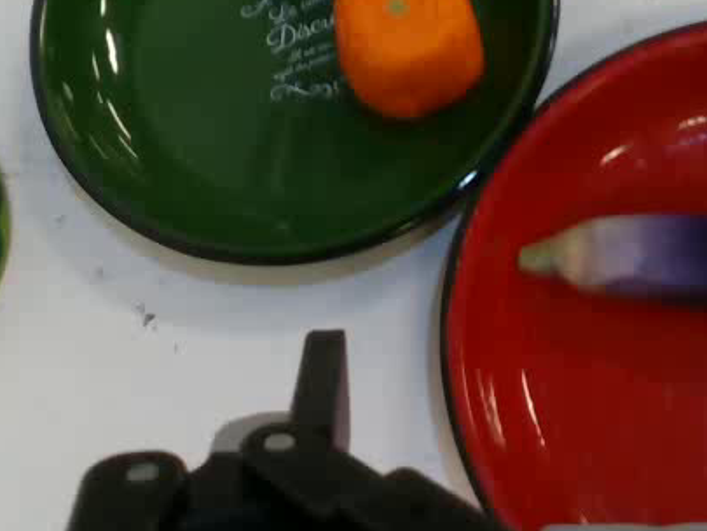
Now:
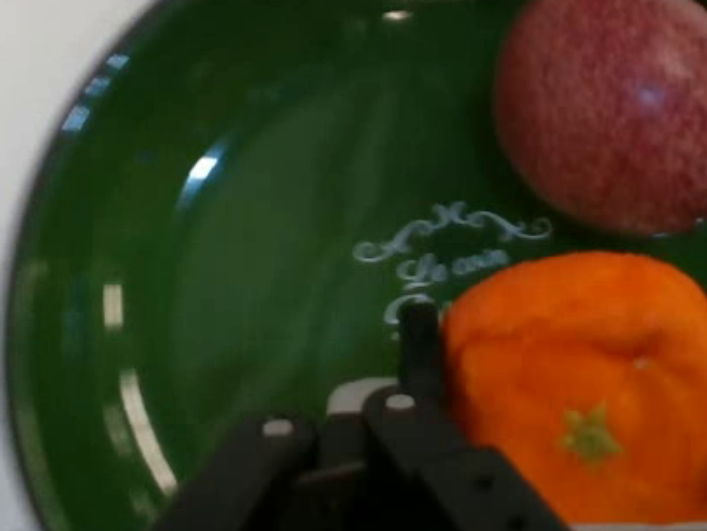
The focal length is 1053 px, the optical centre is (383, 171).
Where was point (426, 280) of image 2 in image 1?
[286, 16]
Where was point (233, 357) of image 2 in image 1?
[177, 88]
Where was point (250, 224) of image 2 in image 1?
[173, 13]
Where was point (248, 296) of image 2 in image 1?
[180, 52]
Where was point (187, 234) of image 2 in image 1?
[135, 26]
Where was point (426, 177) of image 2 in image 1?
out of view
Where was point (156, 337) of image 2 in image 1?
[127, 87]
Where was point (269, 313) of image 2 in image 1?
[194, 59]
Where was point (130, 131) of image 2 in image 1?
out of view
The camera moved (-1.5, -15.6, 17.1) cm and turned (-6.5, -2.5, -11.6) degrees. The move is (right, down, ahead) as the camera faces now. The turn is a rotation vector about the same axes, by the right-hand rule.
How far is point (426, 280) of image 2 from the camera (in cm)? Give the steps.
Match in image 1: (286, 16)
Lens distortion: small
Without the rotation = (286, 16) rotated by (6.5, 2.5, 11.6) degrees = (376, -120)
Shift in y = -120 - 280 = -400 px
Pixels from centre = -120 - 171 = -291 px
Depth = (focal length · move down - pixels from centre · move ahead) / shift = (1053 · (-15.6) - (-291) · 17.1) / (-400) = (-16426.8 - (-4976.1)) / (-400) = -11450.7 / (-400) = 28.6 cm
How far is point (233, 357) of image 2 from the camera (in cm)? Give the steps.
Match in image 1: (177, 88)
Lens distortion: small
Without the rotation = (177, 88) rotated by (6.5, 2.5, 11.6) degrees = (254, -68)
Shift in y = -68 - 357 = -425 px
Pixels from centre = -68 - 171 = -239 px
Depth = (focal length · move down - pixels from centre · move ahead) / shift = (1053 · (-15.6) - (-239) · 17.1) / (-425) = (-16426.8 - (-4086.9)) / (-425) = -12339.9 / (-425) = 29.0 cm
